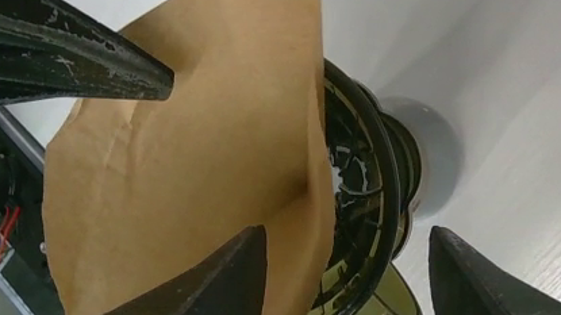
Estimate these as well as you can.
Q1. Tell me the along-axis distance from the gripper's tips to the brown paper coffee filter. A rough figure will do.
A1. 2 cm

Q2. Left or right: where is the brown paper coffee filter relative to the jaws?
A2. left

